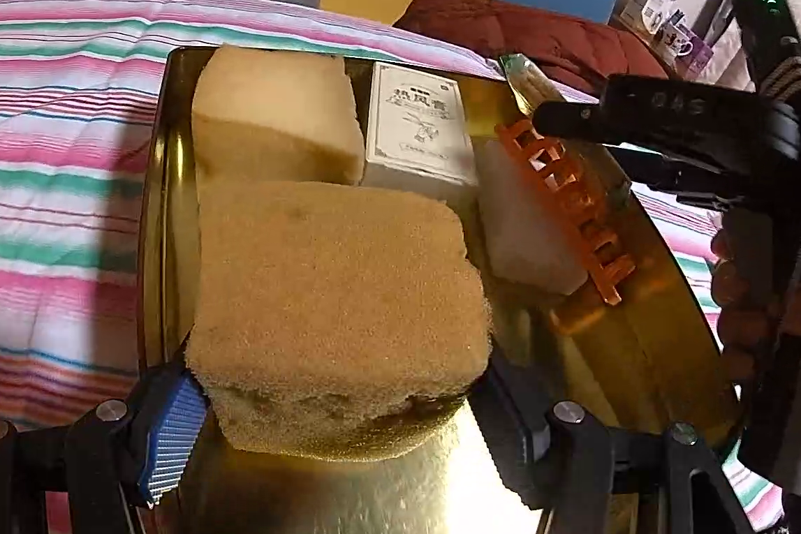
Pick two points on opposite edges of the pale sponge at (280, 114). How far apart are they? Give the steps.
True size ~ 7.0 cm
Opposite edges: (191, 111), (355, 118)
Apparent size = sqrt((355 - 191)**2 + (118 - 111)**2) = 164 px
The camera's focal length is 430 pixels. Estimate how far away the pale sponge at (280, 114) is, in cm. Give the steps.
Depth = focal length * true size / apparent size = 430 * 7.0 / 164 = 18.4 cm
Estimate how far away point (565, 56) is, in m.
0.473
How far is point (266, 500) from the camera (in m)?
0.129
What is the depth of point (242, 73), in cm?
18.6
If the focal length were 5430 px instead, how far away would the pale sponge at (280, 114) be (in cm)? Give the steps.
Depth = focal length * true size / apparent size = 5430 * 7.0 / 164 = 231.8 cm
